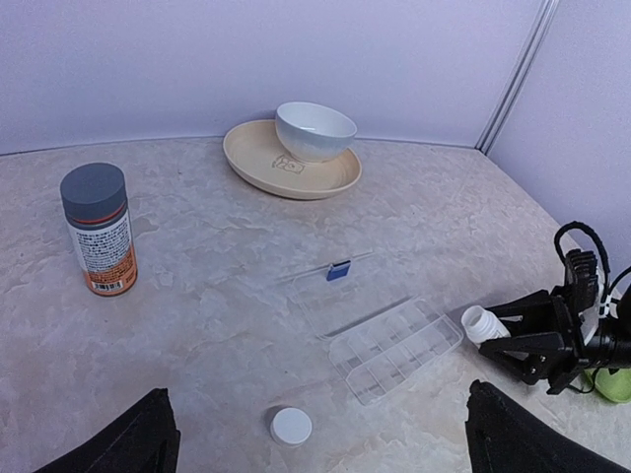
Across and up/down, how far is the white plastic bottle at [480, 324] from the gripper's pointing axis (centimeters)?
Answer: right: 14.9 / down: 11.1
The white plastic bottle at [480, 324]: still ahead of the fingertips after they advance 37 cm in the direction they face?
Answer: No
